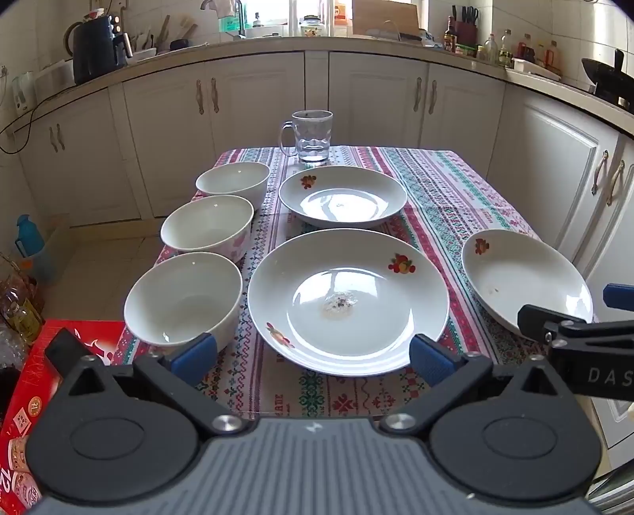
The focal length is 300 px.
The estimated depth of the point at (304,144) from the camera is 53.5 centimetres.
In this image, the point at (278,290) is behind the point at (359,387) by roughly 6.3 centimetres.
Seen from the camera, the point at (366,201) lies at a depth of 43.0 centimetres.
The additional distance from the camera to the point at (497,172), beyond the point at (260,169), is 65.5 centimetres.
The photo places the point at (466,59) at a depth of 80.1 centimetres.
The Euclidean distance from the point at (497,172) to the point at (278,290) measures 125.3 centimetres.
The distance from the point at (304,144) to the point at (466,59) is 85.4 centimetres.
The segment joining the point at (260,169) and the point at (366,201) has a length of 16.7 centimetres.
